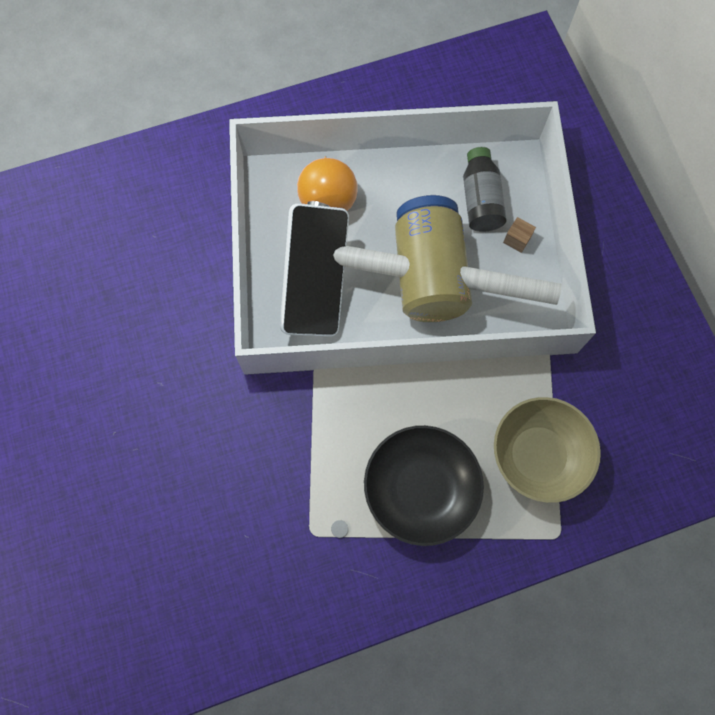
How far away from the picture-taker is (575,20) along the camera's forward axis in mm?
1148

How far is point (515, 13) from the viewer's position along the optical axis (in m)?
1.940

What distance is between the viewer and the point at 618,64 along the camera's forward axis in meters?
1.076

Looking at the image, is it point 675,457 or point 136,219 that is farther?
point 136,219

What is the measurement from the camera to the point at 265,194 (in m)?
1.004

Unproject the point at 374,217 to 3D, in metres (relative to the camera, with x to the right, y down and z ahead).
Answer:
(0.021, -0.178, 0.996)

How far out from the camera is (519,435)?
0.911 m

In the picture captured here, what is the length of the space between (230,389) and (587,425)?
412mm

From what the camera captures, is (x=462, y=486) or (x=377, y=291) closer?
(x=462, y=486)

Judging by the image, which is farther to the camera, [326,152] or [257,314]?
[326,152]

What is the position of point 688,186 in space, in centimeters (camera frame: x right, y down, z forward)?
(42.5, -21.9, 101.2)

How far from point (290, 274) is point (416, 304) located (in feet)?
0.483

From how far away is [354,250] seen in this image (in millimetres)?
914

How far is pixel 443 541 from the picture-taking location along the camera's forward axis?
33.54 inches

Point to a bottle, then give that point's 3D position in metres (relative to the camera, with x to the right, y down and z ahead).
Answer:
(483, 191), at (0.153, -0.201, 0.956)

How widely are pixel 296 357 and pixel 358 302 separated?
0.122 m

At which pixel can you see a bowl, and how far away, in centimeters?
(423, 485), 89.4 centimeters

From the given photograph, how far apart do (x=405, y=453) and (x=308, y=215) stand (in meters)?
0.293

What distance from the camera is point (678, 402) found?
0.930 m
